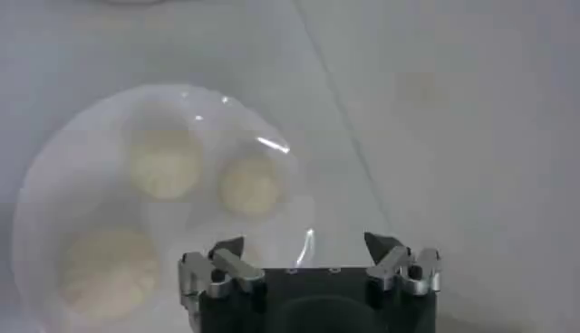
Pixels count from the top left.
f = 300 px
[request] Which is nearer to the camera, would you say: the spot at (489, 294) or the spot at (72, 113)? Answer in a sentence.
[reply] The spot at (72, 113) sits closer.
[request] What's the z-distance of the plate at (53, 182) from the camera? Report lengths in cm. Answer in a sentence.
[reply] It's roughly 26.9 centimeters from the lens.
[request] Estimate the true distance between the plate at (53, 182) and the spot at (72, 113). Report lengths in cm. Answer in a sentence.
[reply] I get 7.9 centimeters.
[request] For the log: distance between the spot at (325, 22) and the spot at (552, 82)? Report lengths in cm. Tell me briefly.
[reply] Close to 33.8 centimeters.
